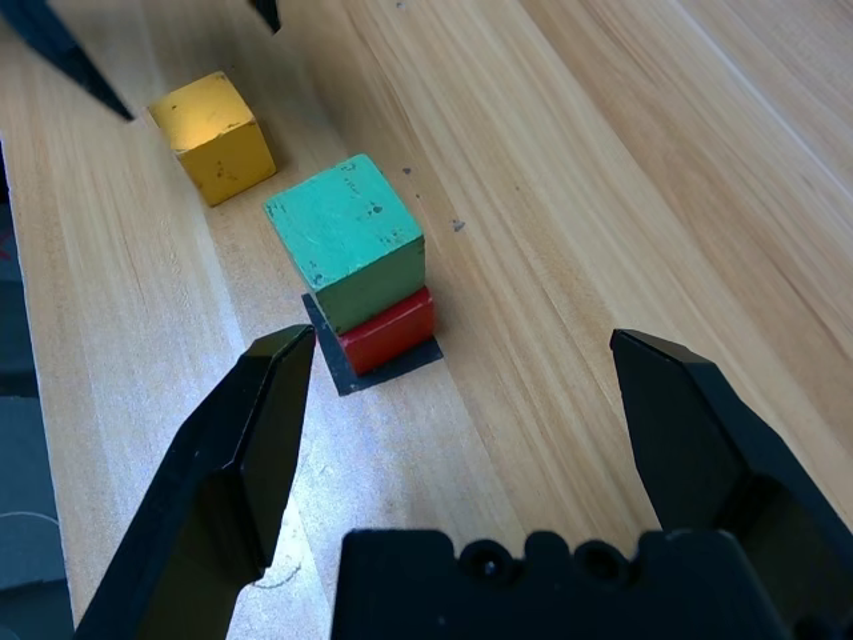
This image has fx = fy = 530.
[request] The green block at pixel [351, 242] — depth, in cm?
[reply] 17.6 cm.
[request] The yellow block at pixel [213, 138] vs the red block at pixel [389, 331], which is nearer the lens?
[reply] The red block.
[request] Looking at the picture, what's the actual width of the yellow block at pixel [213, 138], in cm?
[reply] 4.0 cm.
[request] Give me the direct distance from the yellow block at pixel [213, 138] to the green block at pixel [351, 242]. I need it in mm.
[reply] 115 mm.
